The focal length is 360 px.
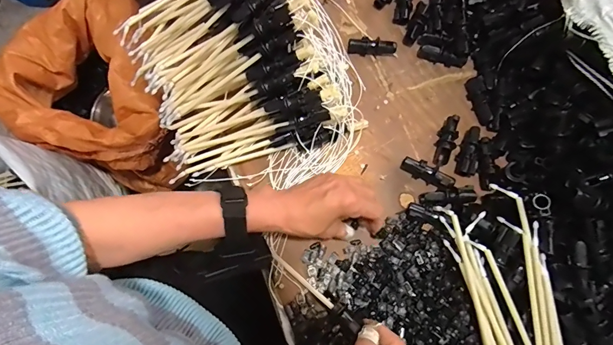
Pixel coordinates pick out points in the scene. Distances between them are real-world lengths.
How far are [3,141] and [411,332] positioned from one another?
2.179 feet

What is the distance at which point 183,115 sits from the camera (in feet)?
1.49

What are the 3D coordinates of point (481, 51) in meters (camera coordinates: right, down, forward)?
(0.248, -0.171, 0.498)

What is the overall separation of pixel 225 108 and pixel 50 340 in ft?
1.01

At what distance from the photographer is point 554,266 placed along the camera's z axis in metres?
0.39

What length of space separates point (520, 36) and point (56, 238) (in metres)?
0.55

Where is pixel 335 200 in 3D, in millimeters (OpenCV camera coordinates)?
(30, 29, 367)

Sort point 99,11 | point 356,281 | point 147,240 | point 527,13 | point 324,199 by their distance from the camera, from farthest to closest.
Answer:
point 99,11 > point 527,13 > point 356,281 > point 324,199 > point 147,240

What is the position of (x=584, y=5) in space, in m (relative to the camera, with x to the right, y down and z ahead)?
(0.307, -0.184, 0.385)

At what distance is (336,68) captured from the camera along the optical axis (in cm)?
46.0

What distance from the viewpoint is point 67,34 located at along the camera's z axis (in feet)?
2.37

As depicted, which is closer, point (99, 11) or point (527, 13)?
point (527, 13)

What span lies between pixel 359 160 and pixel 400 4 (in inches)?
9.43

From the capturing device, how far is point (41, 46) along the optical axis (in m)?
0.73

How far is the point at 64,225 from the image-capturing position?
10.97 inches

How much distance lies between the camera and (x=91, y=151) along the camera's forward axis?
664 millimetres

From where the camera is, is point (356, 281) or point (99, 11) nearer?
point (356, 281)

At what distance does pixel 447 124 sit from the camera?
18.40 inches

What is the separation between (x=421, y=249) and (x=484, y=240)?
0.07 meters

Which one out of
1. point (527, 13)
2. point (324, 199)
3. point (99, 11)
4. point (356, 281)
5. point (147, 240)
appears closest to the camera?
point (147, 240)

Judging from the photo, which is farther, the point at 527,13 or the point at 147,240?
the point at 527,13

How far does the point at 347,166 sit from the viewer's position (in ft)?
1.50

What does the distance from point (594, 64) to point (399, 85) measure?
8.53 inches
